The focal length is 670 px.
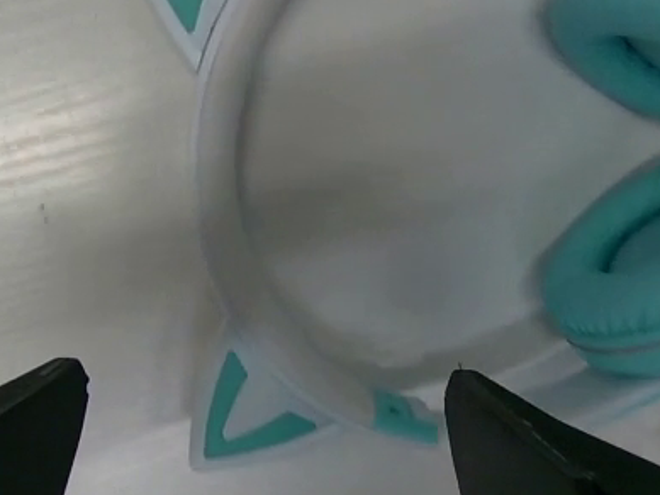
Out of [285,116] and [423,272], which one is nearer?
[285,116]

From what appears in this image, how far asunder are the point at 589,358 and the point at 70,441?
166mm

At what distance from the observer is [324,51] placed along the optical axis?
0.22 m

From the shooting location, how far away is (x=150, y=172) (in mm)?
213

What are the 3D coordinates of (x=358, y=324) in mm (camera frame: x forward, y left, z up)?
(239, -10, -28)

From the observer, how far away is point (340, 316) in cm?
23.6

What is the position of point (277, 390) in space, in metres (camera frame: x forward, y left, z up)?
(0.208, 0.017, -0.045)

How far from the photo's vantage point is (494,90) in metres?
0.24

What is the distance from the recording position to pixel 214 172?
0.22 m

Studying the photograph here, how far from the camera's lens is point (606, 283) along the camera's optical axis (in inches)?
8.14

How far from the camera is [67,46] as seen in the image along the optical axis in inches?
7.94

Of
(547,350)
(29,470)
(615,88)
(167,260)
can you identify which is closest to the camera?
(29,470)

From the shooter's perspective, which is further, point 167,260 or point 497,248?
point 497,248

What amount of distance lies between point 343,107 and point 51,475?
0.486 feet

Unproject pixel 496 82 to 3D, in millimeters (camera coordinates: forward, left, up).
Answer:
(239, -57, 56)

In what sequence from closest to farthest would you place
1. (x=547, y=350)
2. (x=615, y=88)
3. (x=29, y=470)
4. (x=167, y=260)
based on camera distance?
1. (x=29, y=470)
2. (x=167, y=260)
3. (x=615, y=88)
4. (x=547, y=350)

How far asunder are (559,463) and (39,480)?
9.2 cm

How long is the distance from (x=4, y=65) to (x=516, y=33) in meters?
0.17

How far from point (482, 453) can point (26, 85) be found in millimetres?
168

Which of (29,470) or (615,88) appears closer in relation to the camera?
(29,470)

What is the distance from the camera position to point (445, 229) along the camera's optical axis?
0.794 feet

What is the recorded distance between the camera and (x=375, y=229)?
0.23 meters

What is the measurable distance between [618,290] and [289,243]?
0.340ft
